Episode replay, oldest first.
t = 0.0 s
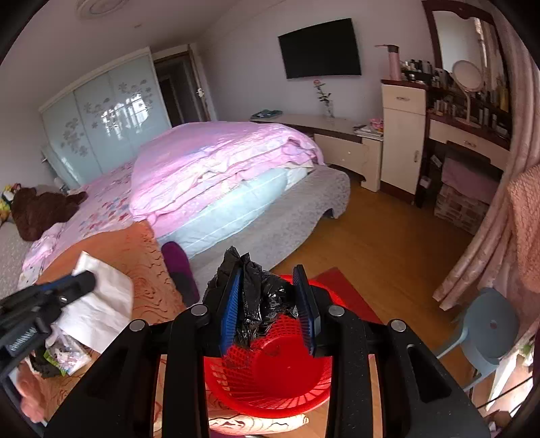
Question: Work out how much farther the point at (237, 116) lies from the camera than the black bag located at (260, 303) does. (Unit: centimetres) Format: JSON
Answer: {"answer_cm": 306.7}

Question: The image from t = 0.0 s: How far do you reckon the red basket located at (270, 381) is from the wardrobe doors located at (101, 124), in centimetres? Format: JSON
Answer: {"answer_cm": 391.3}

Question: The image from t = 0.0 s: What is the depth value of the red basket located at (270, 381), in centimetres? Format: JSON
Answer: {"answer_cm": 30.6}

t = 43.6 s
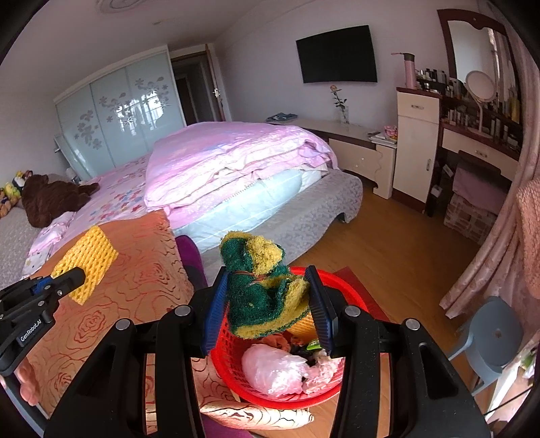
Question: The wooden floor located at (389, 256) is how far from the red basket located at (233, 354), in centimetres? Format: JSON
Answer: {"answer_cm": 94.6}

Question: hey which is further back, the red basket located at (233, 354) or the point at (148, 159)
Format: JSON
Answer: {"answer": "point at (148, 159)"}

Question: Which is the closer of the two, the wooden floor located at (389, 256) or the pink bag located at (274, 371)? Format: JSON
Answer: {"answer": "pink bag"}

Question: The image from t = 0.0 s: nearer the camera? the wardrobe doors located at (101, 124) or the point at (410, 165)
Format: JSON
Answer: {"answer": "point at (410, 165)"}

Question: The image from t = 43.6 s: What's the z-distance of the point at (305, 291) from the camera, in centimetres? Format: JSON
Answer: {"answer_cm": 9.9}

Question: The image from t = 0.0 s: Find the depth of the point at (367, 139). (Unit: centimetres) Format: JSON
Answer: {"answer_cm": 118.0}

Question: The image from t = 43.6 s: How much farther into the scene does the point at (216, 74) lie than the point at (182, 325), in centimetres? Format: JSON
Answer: {"answer_cm": 317.7}

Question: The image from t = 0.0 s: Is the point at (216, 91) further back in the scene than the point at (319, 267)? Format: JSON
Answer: {"answer": true}

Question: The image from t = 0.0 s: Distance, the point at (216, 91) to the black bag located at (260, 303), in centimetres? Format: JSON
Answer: {"answer_cm": 410.7}

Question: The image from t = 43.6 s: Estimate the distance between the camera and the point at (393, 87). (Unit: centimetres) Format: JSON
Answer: {"answer_cm": 112.4}

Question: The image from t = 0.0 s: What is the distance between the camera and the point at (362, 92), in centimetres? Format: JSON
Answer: {"answer_cm": 132.4}

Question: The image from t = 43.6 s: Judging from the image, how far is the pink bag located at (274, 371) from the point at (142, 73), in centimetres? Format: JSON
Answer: {"answer_cm": 400.8}

